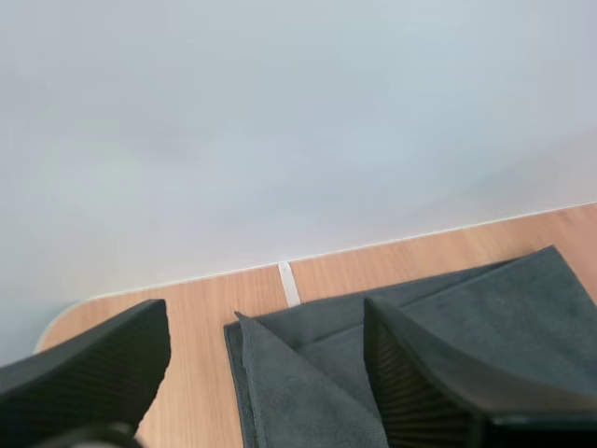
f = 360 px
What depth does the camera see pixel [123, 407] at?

about 9.1 cm

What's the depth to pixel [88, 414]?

about 7.7 cm

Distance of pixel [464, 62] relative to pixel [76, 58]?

about 16.4 cm

